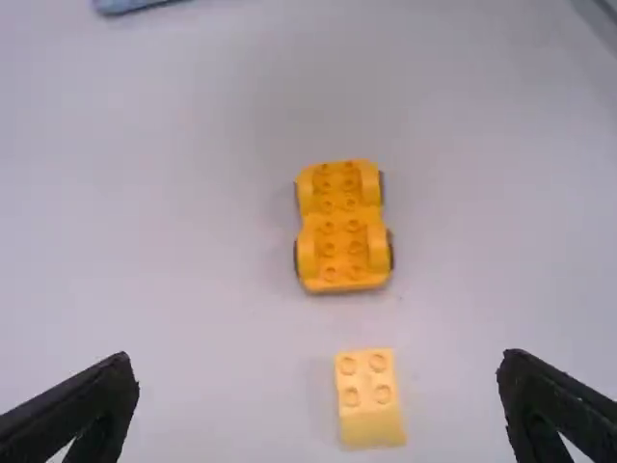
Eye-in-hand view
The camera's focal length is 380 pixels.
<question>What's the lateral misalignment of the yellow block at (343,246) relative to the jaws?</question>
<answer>1.6 centimeters right or so.</answer>
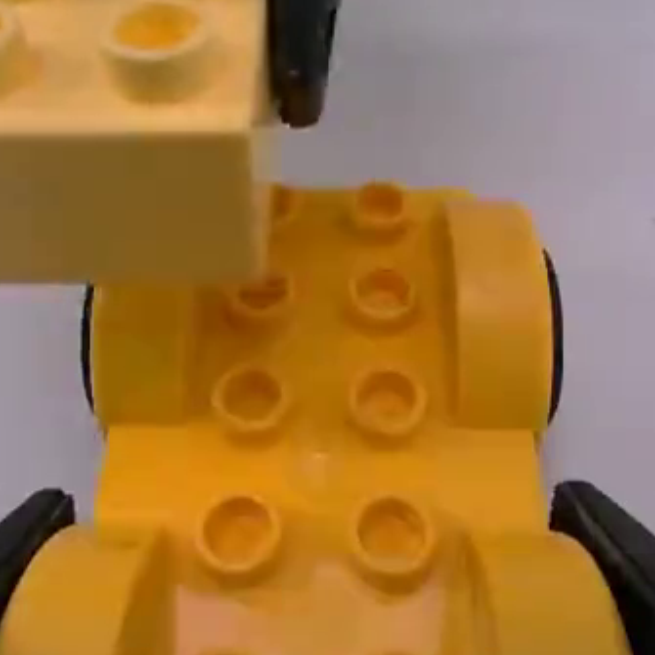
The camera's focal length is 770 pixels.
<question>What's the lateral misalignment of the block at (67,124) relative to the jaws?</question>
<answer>2.1 centimeters left or so.</answer>
